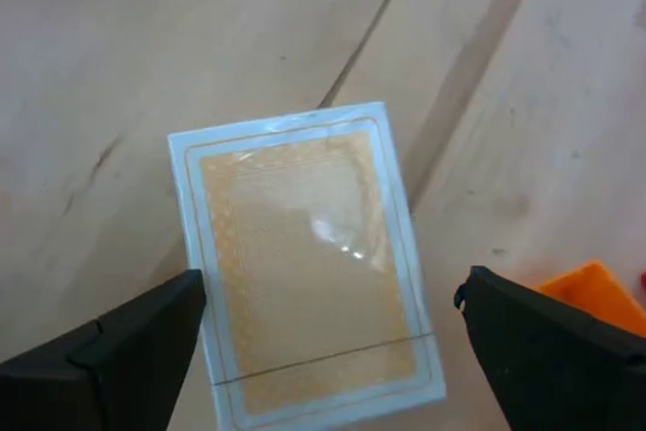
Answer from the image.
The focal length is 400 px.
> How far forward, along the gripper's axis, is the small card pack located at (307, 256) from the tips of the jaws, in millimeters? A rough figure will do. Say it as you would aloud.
Six millimetres.
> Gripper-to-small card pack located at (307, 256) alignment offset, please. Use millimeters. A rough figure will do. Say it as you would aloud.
Six millimetres left, six millimetres up.
